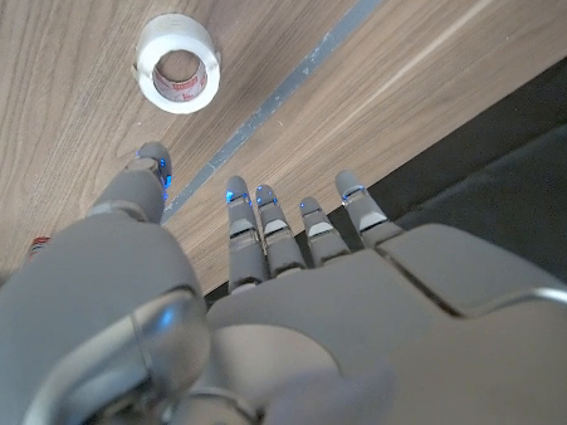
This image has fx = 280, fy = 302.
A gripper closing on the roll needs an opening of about 62 mm.
